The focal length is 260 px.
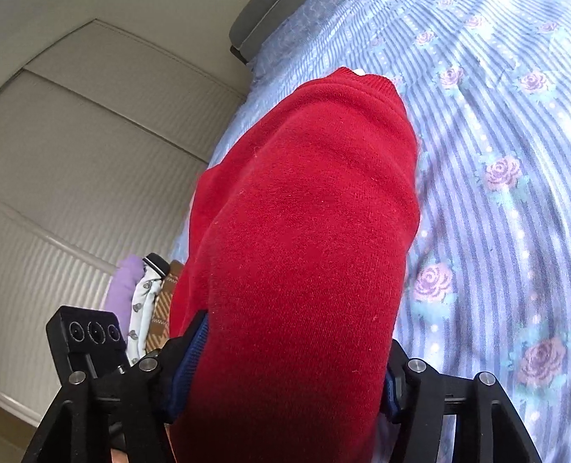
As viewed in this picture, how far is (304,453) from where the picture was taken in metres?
0.059

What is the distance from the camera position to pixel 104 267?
1.054 m

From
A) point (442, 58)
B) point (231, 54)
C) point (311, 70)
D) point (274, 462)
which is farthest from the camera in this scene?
point (231, 54)

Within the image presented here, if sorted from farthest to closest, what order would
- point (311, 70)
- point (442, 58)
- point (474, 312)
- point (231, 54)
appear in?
1. point (231, 54)
2. point (311, 70)
3. point (442, 58)
4. point (474, 312)

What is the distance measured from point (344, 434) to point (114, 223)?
4.718 feet

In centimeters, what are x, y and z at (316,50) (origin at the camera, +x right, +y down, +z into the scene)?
(6.6, -38.2, 44.9)

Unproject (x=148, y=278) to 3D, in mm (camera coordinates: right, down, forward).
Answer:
(-280, 94, 474)

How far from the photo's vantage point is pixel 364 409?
64mm

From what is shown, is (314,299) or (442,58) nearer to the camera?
(314,299)

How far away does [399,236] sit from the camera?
8.9 cm

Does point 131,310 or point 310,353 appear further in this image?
point 131,310

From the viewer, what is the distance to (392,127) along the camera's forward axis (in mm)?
102

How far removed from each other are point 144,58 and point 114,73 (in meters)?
0.333

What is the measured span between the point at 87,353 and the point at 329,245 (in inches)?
8.29

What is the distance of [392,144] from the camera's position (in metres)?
0.102

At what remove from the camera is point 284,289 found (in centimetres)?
7.8

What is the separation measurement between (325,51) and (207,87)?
1.881 m

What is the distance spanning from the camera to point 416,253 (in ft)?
0.411

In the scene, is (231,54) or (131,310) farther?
(231,54)

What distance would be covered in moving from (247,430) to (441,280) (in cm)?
10.5

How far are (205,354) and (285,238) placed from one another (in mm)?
49

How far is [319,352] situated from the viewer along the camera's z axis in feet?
0.228

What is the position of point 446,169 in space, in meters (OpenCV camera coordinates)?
(0.090, -0.036, 0.124)
